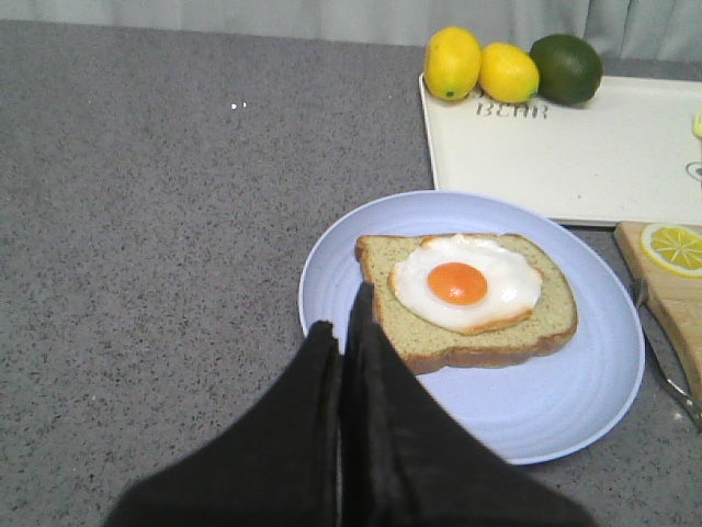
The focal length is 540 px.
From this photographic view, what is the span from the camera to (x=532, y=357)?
14.37 inches

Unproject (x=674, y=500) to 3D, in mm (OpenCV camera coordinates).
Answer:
(182, 147, 305)

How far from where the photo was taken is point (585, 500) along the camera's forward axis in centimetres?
30.4

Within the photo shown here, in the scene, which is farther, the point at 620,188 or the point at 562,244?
the point at 620,188

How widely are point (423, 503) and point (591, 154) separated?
0.552 meters

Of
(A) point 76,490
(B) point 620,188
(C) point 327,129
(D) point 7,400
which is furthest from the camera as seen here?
(C) point 327,129

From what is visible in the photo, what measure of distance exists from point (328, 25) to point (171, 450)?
22.28 inches

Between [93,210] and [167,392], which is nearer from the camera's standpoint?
[167,392]

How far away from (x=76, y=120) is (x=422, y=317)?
41.3 cm

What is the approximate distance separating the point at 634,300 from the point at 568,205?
4.33 inches

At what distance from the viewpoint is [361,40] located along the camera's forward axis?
71.7cm

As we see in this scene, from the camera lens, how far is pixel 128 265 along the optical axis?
1.343ft

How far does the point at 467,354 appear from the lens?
1.127 ft

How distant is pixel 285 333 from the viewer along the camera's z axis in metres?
0.372

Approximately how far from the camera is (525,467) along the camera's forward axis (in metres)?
0.317

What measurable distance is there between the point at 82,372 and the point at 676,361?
0.391 meters

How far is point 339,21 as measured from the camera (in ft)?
2.300

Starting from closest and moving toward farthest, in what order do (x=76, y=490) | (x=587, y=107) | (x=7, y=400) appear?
(x=76, y=490) → (x=7, y=400) → (x=587, y=107)

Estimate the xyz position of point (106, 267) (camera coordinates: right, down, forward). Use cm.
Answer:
(-18.4, 2.1, 40.6)

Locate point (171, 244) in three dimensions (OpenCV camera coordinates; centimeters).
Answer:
(-14.3, 0.4, 42.7)

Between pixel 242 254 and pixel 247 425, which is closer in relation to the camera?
pixel 247 425

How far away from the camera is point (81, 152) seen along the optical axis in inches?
19.97

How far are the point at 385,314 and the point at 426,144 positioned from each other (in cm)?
24.6
